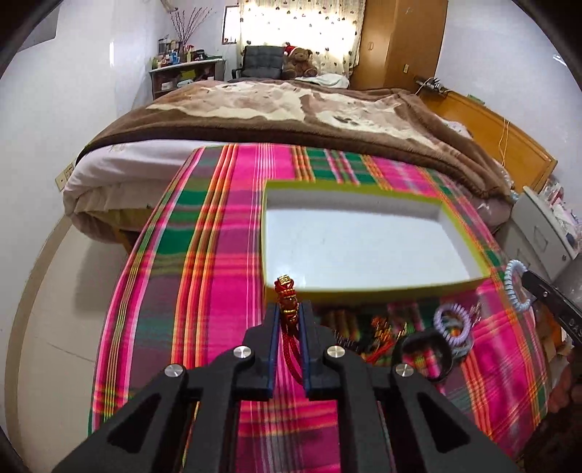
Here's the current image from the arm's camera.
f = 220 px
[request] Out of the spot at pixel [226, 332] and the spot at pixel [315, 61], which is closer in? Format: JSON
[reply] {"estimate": "spot at pixel [226, 332]"}
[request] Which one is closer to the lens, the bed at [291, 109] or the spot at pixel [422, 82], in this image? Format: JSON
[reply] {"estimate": "bed at [291, 109]"}
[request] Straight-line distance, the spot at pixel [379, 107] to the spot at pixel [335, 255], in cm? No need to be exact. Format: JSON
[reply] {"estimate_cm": 151}
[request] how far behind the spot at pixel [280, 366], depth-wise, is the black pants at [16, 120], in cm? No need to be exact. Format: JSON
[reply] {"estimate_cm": null}
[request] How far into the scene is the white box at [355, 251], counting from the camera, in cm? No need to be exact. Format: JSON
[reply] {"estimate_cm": 24}
